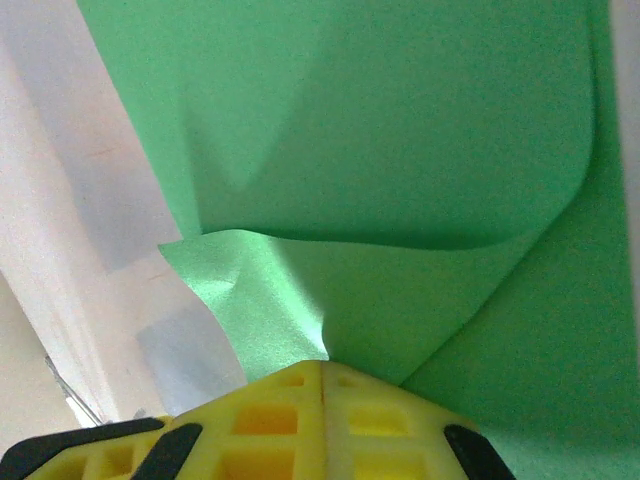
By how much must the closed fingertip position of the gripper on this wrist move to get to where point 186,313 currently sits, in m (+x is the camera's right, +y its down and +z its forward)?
(-0.047, -0.008, 0.042)

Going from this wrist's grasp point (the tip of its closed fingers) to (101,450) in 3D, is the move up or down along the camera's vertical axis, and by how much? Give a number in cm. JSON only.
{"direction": "down", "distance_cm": 2.1}

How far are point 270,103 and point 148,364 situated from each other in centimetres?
17.7

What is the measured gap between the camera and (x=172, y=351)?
16.5 cm

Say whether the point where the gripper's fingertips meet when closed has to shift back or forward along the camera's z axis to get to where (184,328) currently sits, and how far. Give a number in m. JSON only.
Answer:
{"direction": "forward", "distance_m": 0.050}

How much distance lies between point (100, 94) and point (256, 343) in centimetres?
8.3

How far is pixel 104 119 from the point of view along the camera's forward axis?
115mm

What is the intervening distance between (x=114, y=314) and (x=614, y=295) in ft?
0.70

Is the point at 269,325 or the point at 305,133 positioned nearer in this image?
the point at 305,133

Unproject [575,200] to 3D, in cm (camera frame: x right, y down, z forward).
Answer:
(3.0, -0.5, 4.5)

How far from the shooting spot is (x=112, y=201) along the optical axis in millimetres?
139

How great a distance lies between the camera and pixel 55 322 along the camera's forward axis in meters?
0.36

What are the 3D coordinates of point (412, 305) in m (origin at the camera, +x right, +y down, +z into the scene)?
(0.016, 0.011, 0.066)

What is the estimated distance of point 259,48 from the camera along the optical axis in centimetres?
6.5

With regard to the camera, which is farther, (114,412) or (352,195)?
(114,412)

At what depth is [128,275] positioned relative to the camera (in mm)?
161

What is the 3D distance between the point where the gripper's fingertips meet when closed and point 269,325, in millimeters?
19

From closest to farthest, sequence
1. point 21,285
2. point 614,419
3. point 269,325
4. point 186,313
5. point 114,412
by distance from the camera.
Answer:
point 614,419 < point 269,325 < point 186,313 < point 114,412 < point 21,285

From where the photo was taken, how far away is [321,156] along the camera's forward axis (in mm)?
67

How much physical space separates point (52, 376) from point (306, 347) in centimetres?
66.6

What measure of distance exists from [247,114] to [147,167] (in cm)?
5.0

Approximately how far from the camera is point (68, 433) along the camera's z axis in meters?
0.11

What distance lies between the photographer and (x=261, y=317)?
99mm

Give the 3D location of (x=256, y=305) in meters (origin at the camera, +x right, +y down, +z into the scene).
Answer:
(-0.015, 0.016, 0.098)

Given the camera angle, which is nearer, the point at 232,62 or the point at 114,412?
the point at 232,62

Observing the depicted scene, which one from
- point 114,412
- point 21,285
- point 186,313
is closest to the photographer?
point 186,313

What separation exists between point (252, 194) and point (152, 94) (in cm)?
3.7
